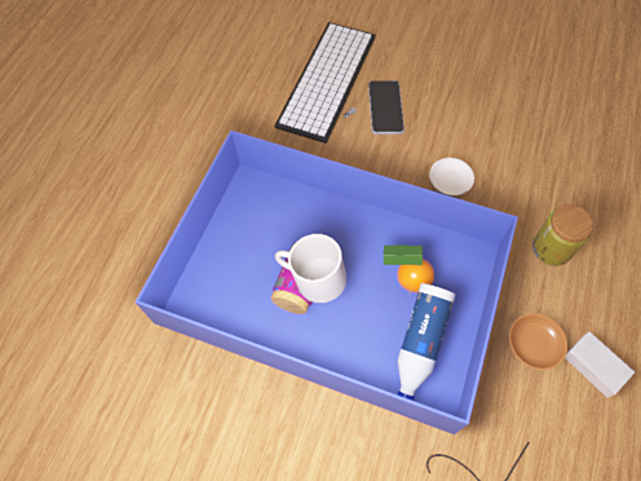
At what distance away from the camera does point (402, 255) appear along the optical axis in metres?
1.065

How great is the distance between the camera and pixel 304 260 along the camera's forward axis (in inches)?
41.49

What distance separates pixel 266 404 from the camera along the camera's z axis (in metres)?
1.046

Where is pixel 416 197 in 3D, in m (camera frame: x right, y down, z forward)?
(0.193, -0.087, 1.129)

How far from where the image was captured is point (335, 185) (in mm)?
1205

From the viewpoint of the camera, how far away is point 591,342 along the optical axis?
1.048 metres

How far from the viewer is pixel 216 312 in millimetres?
1122

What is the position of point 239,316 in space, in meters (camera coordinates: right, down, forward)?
(-0.157, 0.147, 1.118)

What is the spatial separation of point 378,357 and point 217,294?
13.36 inches

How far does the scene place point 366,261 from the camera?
1163 mm

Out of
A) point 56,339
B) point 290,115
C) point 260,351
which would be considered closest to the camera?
point 260,351

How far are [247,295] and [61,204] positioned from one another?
1.536 ft

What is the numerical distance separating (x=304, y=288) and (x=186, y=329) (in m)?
0.236

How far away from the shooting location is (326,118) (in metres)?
1.311

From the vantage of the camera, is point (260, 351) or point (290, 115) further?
point (290, 115)

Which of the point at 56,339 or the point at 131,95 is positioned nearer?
the point at 56,339

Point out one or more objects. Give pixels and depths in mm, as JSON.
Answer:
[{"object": "phone", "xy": [385, 107], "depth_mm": 1333}, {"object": "bowl", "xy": [451, 176], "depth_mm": 1249}, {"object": "block", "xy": [598, 365], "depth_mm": 1029}]

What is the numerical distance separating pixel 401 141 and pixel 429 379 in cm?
54.4
